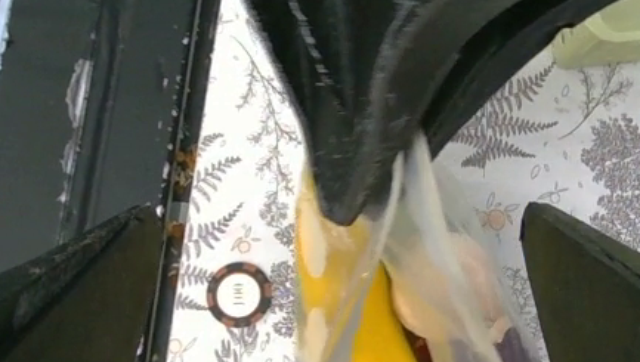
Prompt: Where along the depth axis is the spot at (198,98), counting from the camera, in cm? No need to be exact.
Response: 42 cm, roughly.

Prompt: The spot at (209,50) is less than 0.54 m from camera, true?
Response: yes

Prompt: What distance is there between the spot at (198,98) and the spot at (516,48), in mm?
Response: I get 313 mm.

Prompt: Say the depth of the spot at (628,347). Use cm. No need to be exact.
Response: I'd estimate 9 cm.

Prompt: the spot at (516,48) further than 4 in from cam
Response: yes

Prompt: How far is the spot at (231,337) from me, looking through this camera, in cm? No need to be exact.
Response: That's 40 cm.

